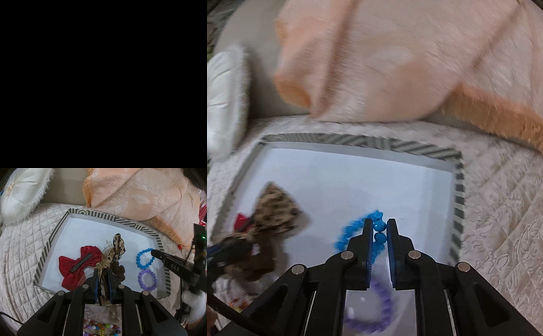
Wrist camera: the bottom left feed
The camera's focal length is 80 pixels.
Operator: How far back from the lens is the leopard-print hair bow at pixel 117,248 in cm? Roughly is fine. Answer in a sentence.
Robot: The leopard-print hair bow at pixel 117,248 sits about 15 cm away.
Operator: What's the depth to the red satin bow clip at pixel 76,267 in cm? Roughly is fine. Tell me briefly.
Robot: Estimated at 14 cm.
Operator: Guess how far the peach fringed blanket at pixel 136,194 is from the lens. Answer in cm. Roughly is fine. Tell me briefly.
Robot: 22 cm.
